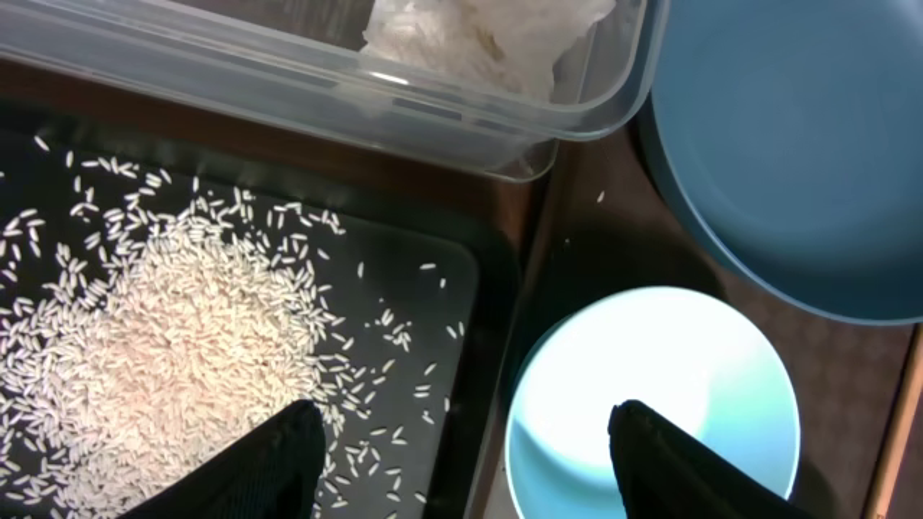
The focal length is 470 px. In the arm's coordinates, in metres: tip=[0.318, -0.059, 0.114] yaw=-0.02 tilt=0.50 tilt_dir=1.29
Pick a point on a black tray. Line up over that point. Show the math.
Black tray: at (427, 231)
Spot straight below the gripper: (425, 341)
Offset right in the image: about 0.000 m
Offset up in the image: about 0.050 m
Image right, in the arm's axes = (cos(yaw), sin(yaw)) = (cos(-0.02), sin(-0.02)) = (1.000, -0.020)
Image up, in the arm's axes = (-sin(yaw), cos(yaw)) = (0.020, 1.000)
Move = offset right * image right + offset up * image up = 0.000 * (1.000, -0.020) + 0.050 * (0.020, 1.000) = (0.001, 0.050) m
Goal = tip + move = (0.318, -0.059) + (0.001, 0.050) = (0.319, -0.009) m
Distance to move = sqrt(0.001^2 + 0.050^2) = 0.050 m
Lined up before moving (within 0.02 m)? 0.050 >= 0.02, so no
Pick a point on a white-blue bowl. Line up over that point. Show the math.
White-blue bowl: at (658, 346)
Spot straight below the gripper: (425, 341)
Offset right in the image: about 0.108 m
Offset up in the image: about -0.003 m
Image right, in the arm's axes = (cos(yaw), sin(yaw)) = (cos(-0.02), sin(-0.02)) = (1.000, -0.020)
Image up, in the arm's axes = (-sin(yaw), cos(yaw)) = (0.020, 1.000)
Move = offset right * image right + offset up * image up = 0.108 * (1.000, -0.020) + (-0.003) * (0.020, 1.000) = (0.108, -0.005) m
Goal = tip + move = (0.318, -0.059) + (0.108, -0.005) = (0.426, -0.064) m
Distance to move = sqrt(0.108^2 + (-0.005)^2) = 0.108 m
Lined up before moving (within 0.02 m)? 0.108 >= 0.02, so no
